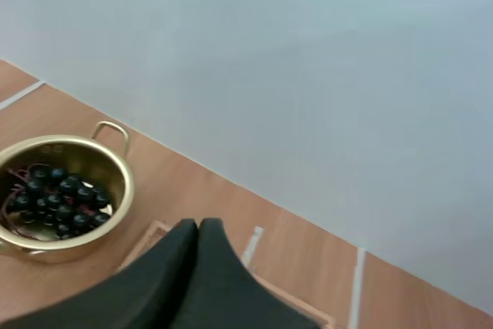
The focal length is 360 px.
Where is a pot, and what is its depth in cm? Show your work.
Location: (82, 155)
Endpoints: (34, 138), (64, 261)
Size in pixels = sqrt((64 - 34)^2 + (261 - 138)^2) = 127 px
Real size ≈ 15.6 cm
Depth = focal length * real size / size in pixels = 360 * 15.6 / 127 = 44.2 cm
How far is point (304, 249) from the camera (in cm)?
53.9
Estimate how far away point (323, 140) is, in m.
0.491
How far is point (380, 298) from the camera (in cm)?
51.6
